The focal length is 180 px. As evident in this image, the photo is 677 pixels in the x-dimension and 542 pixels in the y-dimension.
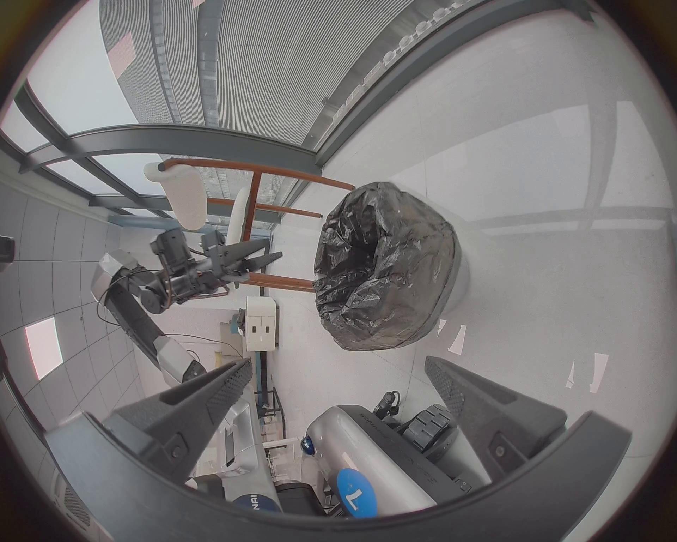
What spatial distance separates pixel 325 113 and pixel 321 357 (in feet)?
3.932

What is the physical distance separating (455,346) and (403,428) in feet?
0.618

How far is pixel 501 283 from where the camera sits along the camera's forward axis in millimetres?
249

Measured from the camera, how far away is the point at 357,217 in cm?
25.7

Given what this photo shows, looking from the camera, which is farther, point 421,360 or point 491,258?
point 421,360

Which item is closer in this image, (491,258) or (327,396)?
(491,258)

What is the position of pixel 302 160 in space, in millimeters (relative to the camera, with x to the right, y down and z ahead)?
(-210, -666, 1003)

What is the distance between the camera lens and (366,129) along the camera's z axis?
64.7cm

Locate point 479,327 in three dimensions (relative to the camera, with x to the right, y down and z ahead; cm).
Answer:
(26.4, 10.5, 27.6)

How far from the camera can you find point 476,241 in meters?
0.293

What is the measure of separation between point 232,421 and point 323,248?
1.497 ft

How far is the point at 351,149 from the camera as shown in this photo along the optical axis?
75.1cm

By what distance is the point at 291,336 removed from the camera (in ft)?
4.699

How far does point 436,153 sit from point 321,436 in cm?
66.3

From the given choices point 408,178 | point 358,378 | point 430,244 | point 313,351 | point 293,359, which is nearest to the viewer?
point 430,244

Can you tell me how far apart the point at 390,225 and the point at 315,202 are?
41.43 inches

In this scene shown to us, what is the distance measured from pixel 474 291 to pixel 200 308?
3.937 metres

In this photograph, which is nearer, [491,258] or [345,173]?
[491,258]

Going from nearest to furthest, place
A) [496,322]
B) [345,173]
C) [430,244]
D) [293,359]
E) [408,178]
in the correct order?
[430,244], [496,322], [408,178], [345,173], [293,359]

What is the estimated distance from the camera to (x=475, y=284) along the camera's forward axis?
294 millimetres

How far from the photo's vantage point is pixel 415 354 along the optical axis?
402 millimetres

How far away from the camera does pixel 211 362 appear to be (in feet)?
10.180

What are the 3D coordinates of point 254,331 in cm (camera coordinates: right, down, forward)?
(-89.6, 66.0, 183.6)
